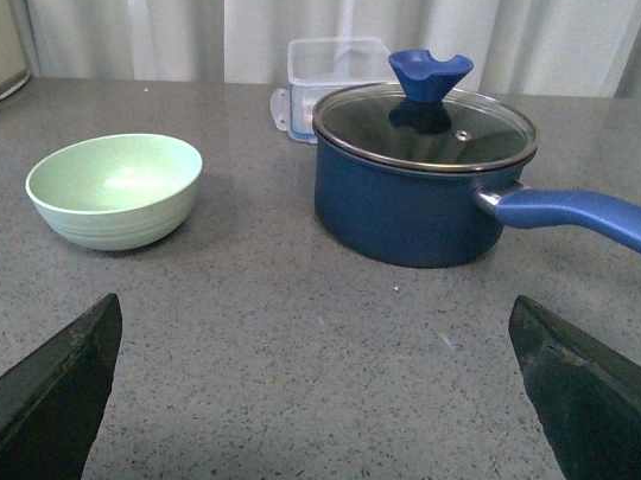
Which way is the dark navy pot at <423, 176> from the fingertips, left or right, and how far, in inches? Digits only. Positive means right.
3.6
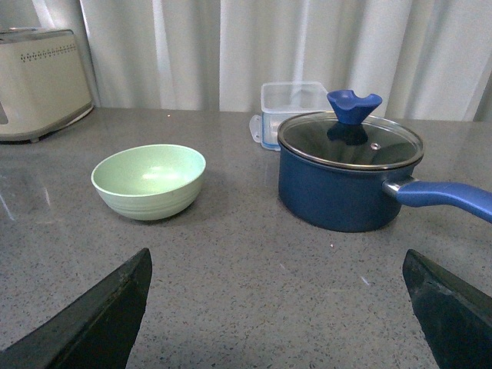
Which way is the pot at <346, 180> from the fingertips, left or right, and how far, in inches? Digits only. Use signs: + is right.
3.6
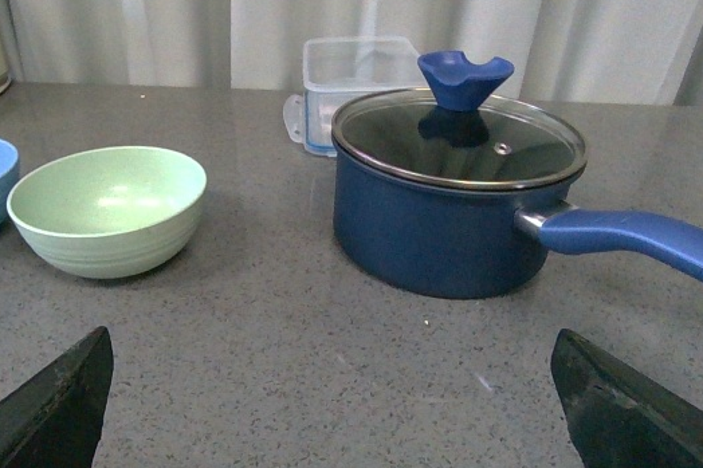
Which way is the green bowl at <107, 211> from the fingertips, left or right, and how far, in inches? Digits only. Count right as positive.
-5.7
